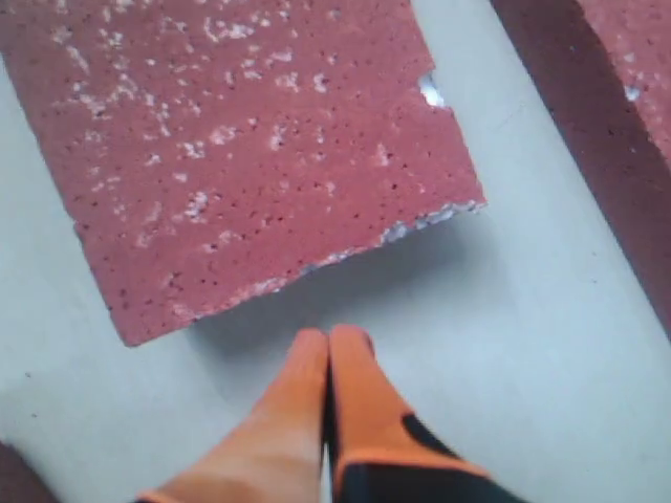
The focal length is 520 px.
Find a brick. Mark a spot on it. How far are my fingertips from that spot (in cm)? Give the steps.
Where the fingertips would meet: pixel (332, 366), depth ≈ 12.0 cm
Brick: pixel (242, 147), depth ≈ 15.4 cm
Ahead = object depth - fingertip depth = 15.4 - 12.0 = 3.4 cm
Right of the fingertips ≈ -2.7 cm
Down from the fingertips ≈ -5.6 cm
Straight-line distance = √(ahead² + right² + down²) = √(3.4² + (-2.7)² + (-5.6)²) = 7.1 cm
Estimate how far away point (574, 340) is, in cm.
20.2
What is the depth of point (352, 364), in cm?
9.6
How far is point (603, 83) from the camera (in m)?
0.159
